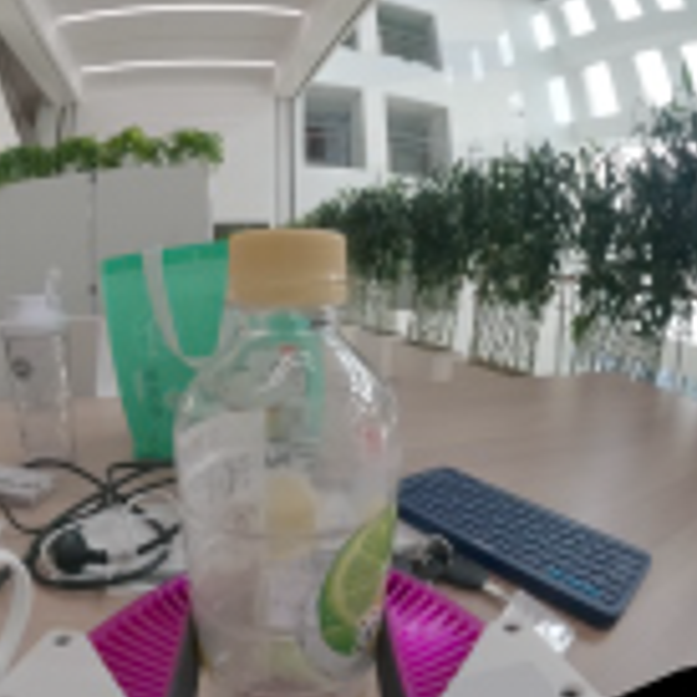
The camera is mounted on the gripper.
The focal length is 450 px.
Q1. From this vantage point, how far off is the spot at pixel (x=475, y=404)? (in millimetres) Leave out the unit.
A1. 690

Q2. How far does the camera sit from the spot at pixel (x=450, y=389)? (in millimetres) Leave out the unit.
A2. 797

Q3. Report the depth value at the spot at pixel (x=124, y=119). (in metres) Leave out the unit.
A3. 6.534

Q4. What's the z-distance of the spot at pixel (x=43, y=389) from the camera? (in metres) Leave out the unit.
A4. 0.430

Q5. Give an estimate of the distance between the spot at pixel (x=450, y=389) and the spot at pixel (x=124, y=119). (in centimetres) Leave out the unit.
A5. 825.0

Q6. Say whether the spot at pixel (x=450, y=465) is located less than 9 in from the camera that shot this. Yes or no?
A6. no

